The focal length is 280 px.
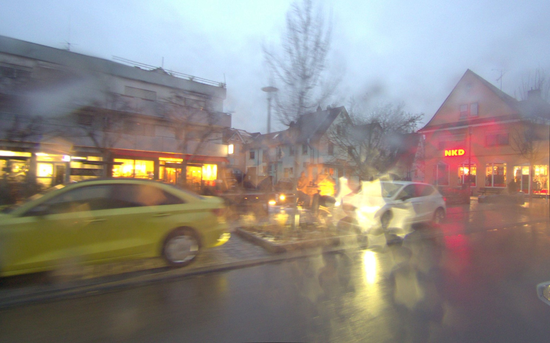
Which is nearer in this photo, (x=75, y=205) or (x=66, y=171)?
(x=75, y=205)

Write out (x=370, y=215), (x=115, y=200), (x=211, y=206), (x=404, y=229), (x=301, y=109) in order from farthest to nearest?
(x=404, y=229)
(x=370, y=215)
(x=301, y=109)
(x=211, y=206)
(x=115, y=200)

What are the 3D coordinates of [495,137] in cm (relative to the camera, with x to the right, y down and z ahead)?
(2459, -392, 3178)

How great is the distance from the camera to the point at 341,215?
8386 mm

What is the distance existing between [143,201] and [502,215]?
13234 mm

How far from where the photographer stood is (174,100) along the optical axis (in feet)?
31.8

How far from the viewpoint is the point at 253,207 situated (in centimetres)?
1033

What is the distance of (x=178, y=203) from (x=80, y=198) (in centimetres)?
139

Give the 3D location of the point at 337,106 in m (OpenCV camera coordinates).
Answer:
(1.48, -1.59, 6.96)

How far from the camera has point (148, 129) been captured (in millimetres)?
24308

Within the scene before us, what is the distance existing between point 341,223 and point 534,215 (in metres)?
9.79

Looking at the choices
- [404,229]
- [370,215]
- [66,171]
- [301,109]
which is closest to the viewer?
[301,109]

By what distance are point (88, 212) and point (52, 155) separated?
27.0 m

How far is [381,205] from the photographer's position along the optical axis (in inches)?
310

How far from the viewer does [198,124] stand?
2671cm

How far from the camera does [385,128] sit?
1583cm

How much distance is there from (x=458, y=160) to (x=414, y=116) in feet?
64.8

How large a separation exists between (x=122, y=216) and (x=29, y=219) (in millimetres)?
1086

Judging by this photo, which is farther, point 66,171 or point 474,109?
point 474,109

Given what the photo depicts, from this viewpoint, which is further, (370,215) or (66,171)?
(66,171)

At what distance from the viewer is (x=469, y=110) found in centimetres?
3030

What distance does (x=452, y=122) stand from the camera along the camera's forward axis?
103 ft

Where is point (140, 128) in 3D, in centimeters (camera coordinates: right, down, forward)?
(-1161, -368, 2392)
